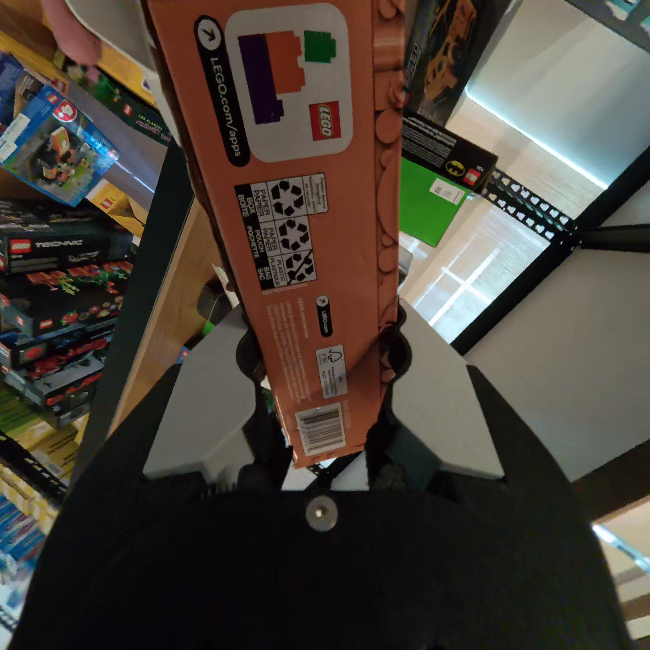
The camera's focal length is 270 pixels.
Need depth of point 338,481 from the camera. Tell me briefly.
The distance between the lens and point 338,481 is 112.4cm.
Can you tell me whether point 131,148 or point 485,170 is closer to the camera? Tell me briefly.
Between point 131,148 and point 485,170, the one that comes first in depth is point 485,170.
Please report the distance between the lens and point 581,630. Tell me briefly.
Along the camera's viewing axis, point 581,630 is 3.9cm out.
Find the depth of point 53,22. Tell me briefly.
The z-distance from the camera to point 53,22 is 13.7cm.
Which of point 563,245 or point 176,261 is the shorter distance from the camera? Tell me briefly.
In the comparison between point 563,245 and point 176,261, the closer to the camera is point 176,261.
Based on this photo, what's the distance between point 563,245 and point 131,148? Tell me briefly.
The distance from point 563,245 to point 131,148 is 108.5cm.
